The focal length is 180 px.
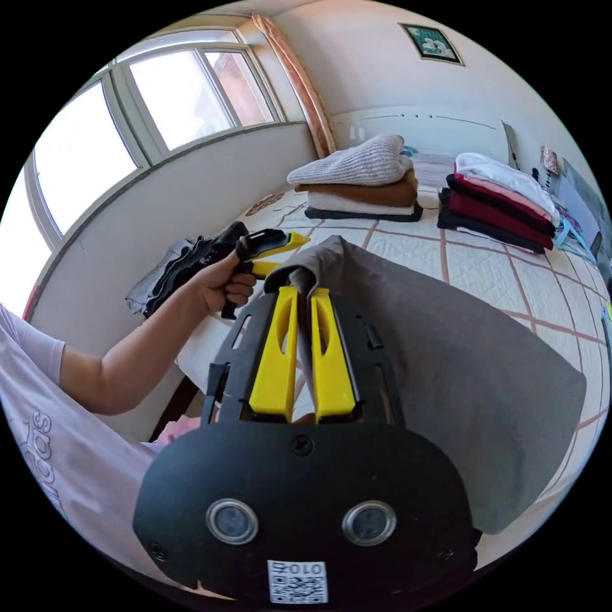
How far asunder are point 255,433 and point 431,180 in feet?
3.420

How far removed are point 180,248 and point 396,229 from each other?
649 mm

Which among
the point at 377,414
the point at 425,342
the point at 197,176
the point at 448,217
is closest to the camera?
the point at 377,414

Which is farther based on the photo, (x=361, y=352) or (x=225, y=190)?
(x=225, y=190)

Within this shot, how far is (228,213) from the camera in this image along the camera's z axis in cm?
89.5

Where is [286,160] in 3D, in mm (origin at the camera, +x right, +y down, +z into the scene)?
(-150, -1185, 1097)

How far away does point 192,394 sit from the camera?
37.48 inches

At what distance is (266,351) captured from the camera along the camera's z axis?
0.257 ft

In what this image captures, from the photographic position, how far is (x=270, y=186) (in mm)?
1052

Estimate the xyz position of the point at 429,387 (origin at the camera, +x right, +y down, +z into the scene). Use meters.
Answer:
(0.152, 0.092, 0.175)

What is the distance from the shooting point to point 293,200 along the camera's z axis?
0.756 m

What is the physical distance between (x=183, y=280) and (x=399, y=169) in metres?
0.585

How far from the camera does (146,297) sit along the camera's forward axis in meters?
0.364

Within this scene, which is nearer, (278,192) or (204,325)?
(204,325)

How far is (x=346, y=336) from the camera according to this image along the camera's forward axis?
0.085m

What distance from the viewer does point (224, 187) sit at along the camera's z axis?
823mm

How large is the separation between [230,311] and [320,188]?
1.382 ft

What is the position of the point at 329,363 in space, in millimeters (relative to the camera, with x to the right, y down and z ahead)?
(10, 22, 74)

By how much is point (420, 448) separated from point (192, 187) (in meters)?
1.159

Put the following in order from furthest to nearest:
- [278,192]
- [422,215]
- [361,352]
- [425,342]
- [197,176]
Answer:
[278,192], [197,176], [422,215], [425,342], [361,352]

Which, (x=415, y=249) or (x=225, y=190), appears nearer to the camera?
(x=415, y=249)

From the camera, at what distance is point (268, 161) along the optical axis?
981mm

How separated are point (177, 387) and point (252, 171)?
144.7 centimetres
